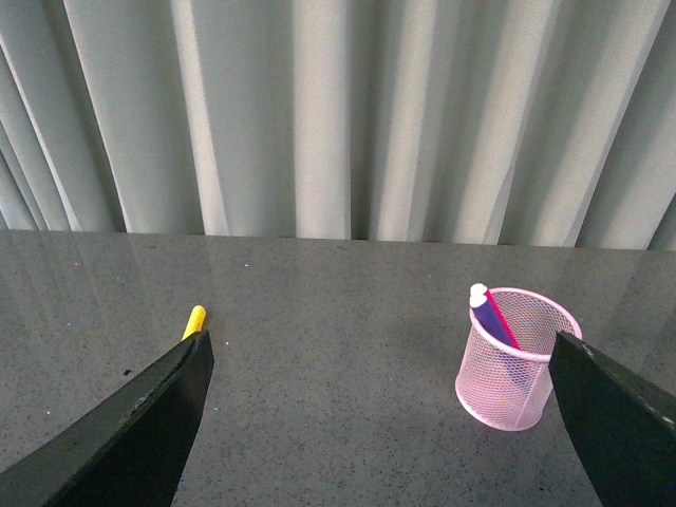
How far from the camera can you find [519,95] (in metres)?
0.531

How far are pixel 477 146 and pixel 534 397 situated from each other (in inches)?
14.55

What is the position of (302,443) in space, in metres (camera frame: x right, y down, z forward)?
(-0.030, 0.157, 0.359)

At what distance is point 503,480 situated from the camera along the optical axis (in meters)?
0.335

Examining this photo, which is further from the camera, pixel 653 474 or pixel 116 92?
pixel 116 92

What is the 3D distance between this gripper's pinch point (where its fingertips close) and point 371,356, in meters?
0.357

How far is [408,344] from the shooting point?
467 millimetres

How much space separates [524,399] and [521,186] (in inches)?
16.08

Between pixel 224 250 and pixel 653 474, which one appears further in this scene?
pixel 224 250

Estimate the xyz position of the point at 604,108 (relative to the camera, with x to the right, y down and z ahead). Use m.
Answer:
(0.351, -0.199, 0.549)

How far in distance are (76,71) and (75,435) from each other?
64.8cm

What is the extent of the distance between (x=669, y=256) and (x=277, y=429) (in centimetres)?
66.2

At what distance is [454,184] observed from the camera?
2.149 ft

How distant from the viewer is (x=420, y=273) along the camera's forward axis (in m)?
0.595

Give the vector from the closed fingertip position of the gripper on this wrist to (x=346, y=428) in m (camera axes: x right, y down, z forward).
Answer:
(-0.001, 0.128, 0.271)

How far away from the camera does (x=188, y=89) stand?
0.550m

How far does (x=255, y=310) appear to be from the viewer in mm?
509

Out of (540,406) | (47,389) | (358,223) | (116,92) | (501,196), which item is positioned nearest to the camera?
(540,406)

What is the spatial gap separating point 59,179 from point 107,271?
16.0 centimetres

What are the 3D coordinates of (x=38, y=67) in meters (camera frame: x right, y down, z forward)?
(-0.381, -0.245, 0.532)

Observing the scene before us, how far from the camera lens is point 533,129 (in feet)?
2.011

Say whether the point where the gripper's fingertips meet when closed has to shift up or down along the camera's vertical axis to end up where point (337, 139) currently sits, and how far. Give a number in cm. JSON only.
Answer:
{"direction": "up", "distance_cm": 18.5}

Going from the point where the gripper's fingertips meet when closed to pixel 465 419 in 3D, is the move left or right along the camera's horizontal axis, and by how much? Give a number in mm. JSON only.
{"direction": "right", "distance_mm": 107}

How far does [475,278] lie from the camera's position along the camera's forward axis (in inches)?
23.11

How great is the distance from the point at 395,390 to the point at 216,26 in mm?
466

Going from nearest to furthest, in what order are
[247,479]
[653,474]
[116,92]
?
1. [653,474]
2. [247,479]
3. [116,92]
